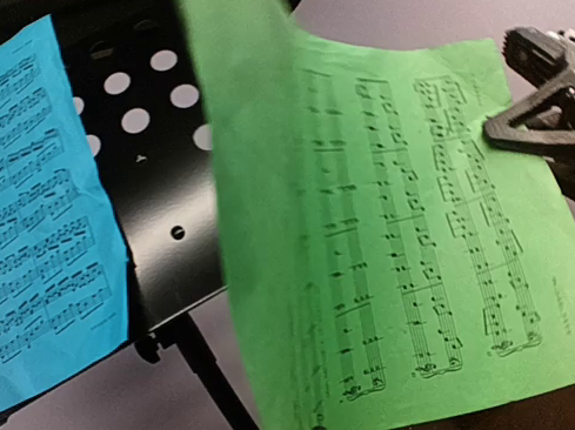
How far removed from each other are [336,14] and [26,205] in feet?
2.636

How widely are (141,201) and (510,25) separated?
62.9 centimetres

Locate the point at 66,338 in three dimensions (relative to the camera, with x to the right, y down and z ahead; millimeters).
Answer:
(-145, 79, 222)

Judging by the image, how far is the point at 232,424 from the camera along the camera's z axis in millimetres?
284

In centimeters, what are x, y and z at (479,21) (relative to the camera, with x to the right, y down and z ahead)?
(33.4, -34.7, 58.9)

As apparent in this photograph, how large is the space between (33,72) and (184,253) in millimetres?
206

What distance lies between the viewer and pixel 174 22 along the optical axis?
31.6 centimetres

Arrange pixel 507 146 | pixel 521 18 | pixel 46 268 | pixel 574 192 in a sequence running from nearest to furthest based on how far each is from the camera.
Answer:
pixel 507 146 < pixel 574 192 < pixel 46 268 < pixel 521 18

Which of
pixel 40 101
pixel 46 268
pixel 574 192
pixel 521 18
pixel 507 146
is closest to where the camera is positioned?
pixel 507 146

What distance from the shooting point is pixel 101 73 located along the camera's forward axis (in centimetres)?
29.4

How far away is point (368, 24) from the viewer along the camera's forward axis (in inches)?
30.77

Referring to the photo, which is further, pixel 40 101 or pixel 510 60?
pixel 40 101

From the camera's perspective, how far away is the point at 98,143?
0.905 ft

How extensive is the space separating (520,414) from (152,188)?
0.632m

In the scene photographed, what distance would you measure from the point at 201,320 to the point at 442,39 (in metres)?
0.691

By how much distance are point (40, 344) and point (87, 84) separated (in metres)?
0.207

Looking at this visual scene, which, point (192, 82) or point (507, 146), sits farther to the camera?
point (192, 82)

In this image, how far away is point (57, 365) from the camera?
216mm

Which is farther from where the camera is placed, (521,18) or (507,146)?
(521,18)

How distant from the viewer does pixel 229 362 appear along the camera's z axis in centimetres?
68.6

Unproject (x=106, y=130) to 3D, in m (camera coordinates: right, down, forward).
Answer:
(-0.139, -0.066, 0.280)

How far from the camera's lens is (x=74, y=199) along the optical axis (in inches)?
10.10

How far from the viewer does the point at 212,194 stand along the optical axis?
27.4 cm
